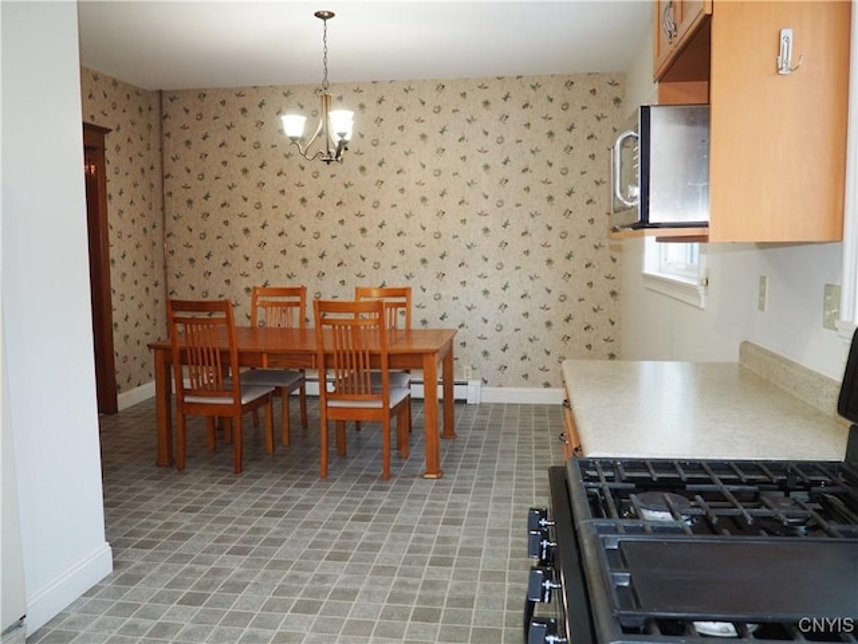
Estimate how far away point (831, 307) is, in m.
1.880
